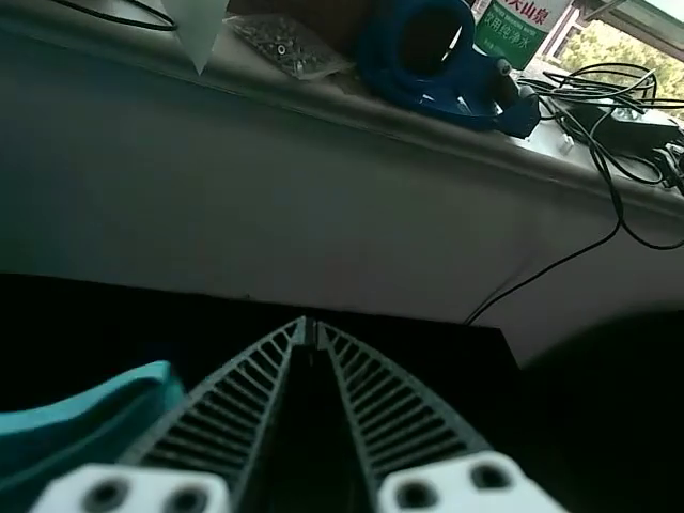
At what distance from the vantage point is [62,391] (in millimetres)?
386

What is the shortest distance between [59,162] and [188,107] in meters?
0.123

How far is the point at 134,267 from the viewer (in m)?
0.493

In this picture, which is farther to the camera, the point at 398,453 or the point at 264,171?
the point at 264,171

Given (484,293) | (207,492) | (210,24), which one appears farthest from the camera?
(484,293)

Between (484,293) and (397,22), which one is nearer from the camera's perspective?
(397,22)

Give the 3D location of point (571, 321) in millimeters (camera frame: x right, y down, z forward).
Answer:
(299, 88, 662)

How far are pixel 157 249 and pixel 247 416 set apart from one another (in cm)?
42.5

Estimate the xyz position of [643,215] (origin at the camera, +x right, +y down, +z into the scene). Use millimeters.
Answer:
(318, -46, 529)

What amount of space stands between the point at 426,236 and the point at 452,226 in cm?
2.9

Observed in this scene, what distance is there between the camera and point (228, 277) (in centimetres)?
52.1

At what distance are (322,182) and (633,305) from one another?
0.471 meters

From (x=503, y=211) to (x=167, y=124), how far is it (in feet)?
1.091

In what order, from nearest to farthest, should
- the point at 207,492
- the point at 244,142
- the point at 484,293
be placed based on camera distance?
the point at 207,492, the point at 244,142, the point at 484,293

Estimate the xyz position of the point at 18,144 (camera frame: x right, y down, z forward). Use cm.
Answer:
(-26.8, -9.0, 38.7)

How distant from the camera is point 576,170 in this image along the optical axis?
47.7 centimetres

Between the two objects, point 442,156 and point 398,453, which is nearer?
point 398,453

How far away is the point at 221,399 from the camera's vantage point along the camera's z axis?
9.9 cm

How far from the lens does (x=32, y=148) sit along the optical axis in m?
0.390

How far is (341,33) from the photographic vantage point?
426 millimetres

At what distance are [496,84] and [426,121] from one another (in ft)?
0.255

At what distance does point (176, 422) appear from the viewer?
0.091 meters

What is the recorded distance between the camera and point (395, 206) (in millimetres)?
483
